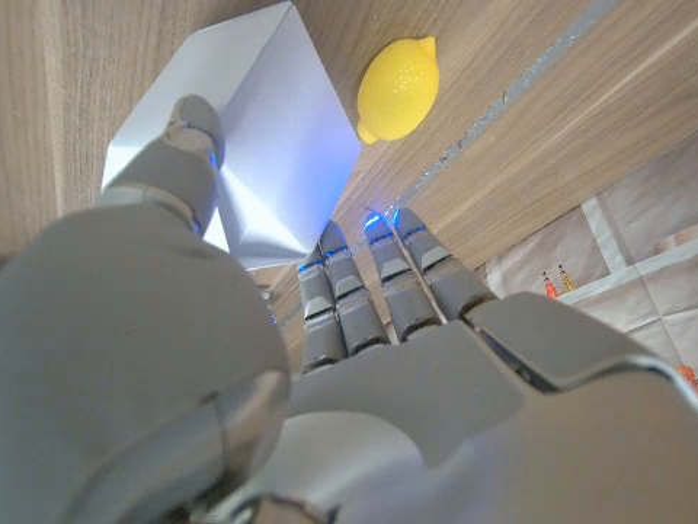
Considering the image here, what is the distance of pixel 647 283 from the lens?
393 mm

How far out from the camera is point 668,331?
367 mm

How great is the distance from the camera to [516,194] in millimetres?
450

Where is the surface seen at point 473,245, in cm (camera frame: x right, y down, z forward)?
(21.2, -2.6, 54.6)

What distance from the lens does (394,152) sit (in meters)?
0.366

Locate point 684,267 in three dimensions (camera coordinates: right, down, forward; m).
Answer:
(0.397, 0.006, 0.369)

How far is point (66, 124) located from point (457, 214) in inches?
17.51

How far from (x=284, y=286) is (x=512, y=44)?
0.451m

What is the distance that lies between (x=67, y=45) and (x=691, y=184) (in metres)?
0.638

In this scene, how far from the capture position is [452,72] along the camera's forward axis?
0.297m

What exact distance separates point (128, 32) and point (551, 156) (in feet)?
1.447

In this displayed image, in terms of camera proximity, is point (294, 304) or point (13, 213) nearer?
point (13, 213)

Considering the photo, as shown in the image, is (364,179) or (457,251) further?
(457,251)

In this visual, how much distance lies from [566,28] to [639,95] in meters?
0.139

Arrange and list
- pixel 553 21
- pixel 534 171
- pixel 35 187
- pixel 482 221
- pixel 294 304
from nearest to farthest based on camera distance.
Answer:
pixel 553 21 < pixel 35 187 < pixel 534 171 < pixel 482 221 < pixel 294 304

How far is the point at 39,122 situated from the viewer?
0.296 m

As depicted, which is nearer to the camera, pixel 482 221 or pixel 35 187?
pixel 35 187

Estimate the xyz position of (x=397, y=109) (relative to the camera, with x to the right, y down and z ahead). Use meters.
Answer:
(0.039, -0.111, 0.261)

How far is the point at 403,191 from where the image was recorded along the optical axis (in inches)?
16.51

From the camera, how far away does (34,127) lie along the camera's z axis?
299 mm

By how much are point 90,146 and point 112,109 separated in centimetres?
5.1

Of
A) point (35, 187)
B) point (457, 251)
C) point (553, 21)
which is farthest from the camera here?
point (457, 251)

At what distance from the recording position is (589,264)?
1.488 feet
